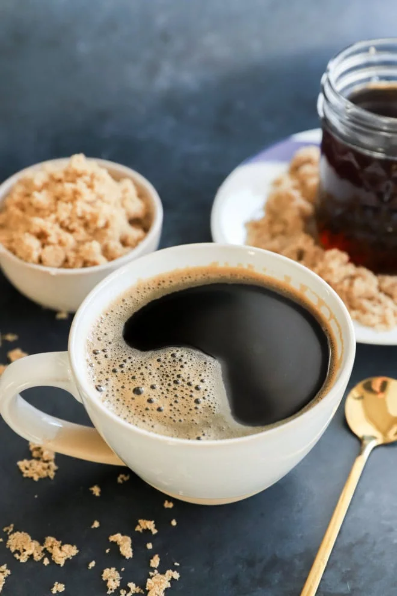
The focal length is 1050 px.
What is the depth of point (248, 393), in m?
0.358
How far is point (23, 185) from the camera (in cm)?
45.5
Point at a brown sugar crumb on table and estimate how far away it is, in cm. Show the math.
Pixel: (38, 464)
Opposite edges: (20, 470), (55, 457)
Apparent size = √((55 - 20)² + (470 - 457)²) = 37 px
Actual size ≈ 1.4 cm
Depth = focal length · actual size / apparent size = 1050 · 1.4 / 37 = 39.7 cm
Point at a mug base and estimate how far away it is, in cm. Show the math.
Pixel: (205, 500)
Opposite edges: (147, 482), (258, 493)
Apparent size = √((258 - 147)² + (493 - 482)²) = 112 px
Actual size ≈ 3.9 cm
Depth = focal length · actual size / apparent size = 1050 · 3.9 / 112 = 36.6 cm
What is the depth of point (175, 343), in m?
0.376
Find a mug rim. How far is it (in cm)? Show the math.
Pixel: (219, 441)
Opposite edges: (68, 348), (354, 348)
Apparent size = 354 - 68 = 286 px
Actual size ≈ 9.4 cm
Depth = focal length · actual size / apparent size = 1050 · 9.4 / 286 = 34.5 cm
